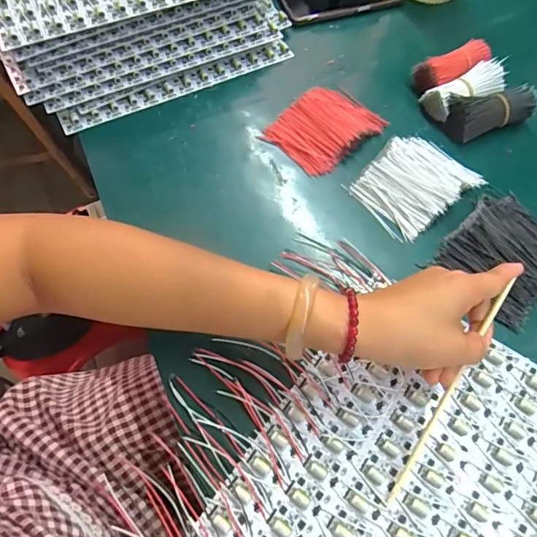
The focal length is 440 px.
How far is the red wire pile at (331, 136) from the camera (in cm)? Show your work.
Edges: (260, 137), (388, 123)
Actual size ≈ 14.2 cm
Size in pixels = sqrt((388 - 260)^2 + (137 - 123)^2) = 129 px
Depth = focal length * actual size / size in pixels = 440 * 14.2 / 129 = 48.4 cm
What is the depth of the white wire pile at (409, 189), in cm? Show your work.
Edges: (387, 232), (458, 162)
Actual size ≈ 10.1 cm
Size in pixels = sqrt((458 - 387)^2 + (232 - 162)^2) = 100 px
Depth = focal length * actual size / size in pixels = 440 * 10.1 / 100 = 44.4 cm
